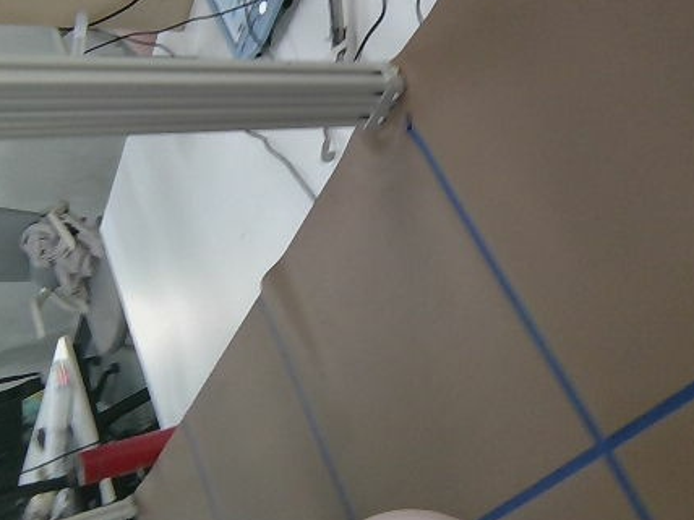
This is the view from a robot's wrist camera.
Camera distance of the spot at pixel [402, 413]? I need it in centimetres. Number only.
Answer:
73
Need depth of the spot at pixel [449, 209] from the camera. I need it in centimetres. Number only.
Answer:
66
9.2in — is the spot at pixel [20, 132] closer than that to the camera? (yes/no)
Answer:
No.
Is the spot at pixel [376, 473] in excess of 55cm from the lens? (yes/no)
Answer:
Yes.
